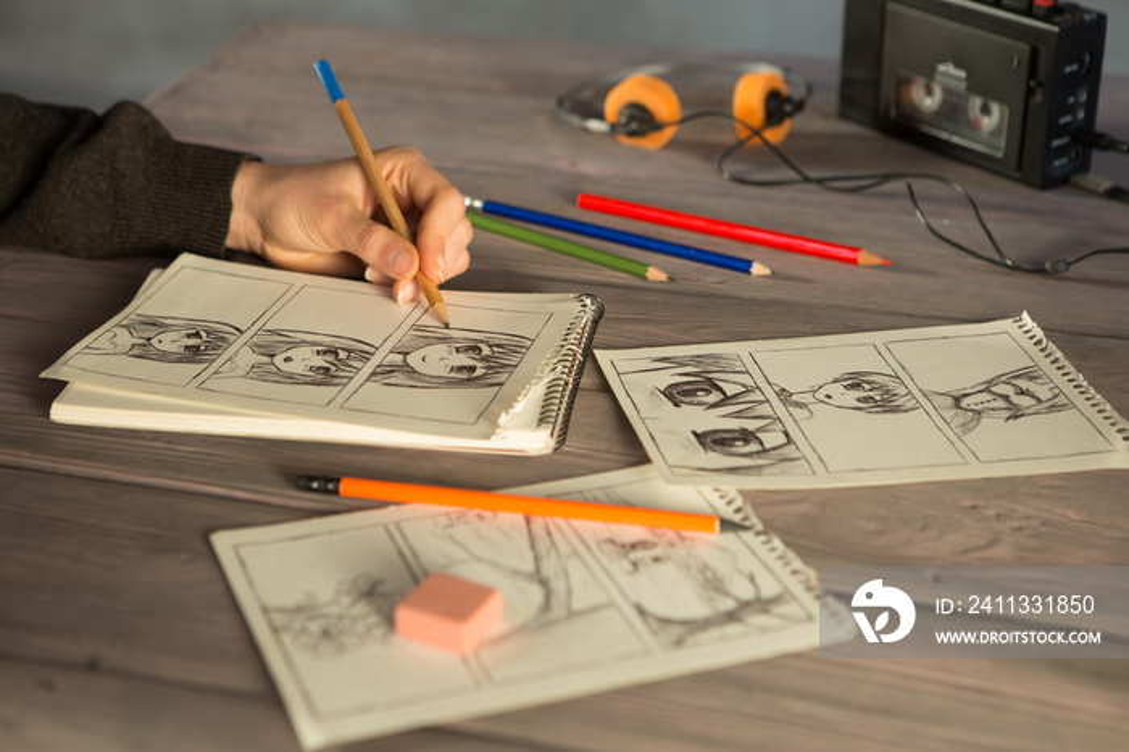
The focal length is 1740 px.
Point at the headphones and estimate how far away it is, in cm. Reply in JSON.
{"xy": [660, 102], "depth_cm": 98.8}
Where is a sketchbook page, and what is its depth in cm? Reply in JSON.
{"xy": [324, 350], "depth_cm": 74.8}
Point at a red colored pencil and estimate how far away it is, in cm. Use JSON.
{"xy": [731, 229], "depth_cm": 87.2}
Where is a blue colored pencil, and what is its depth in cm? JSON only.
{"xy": [621, 238], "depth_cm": 86.6}
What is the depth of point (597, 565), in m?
0.64
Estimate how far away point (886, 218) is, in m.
0.90
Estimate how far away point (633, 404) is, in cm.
72.8
